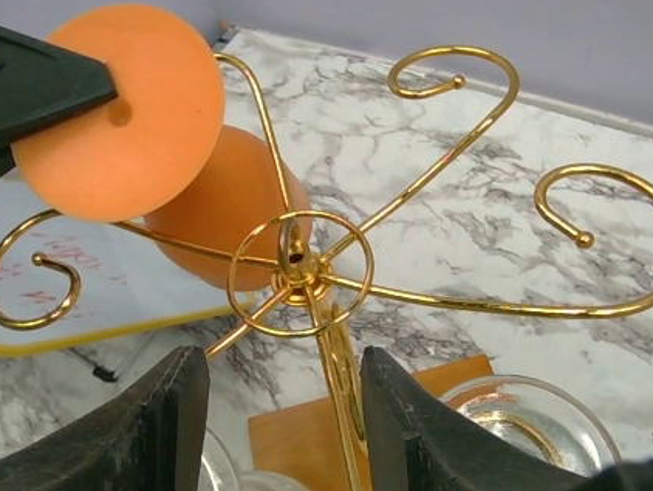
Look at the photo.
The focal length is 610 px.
> Verify: point (x=361, y=158) has smaller depth from the camera than point (x=16, y=72).
Nope.
> Work out how far point (x=146, y=183) is from the camera's viewpoint. In centimeters, please.
That's 19.6 centimetres.
> Point (x=155, y=48) — depth in centimeters?
Point (x=155, y=48) sits about 20.2 centimetres away.
> whether point (x=607, y=61) is farther from the viewer than point (x=324, y=463)
Yep.
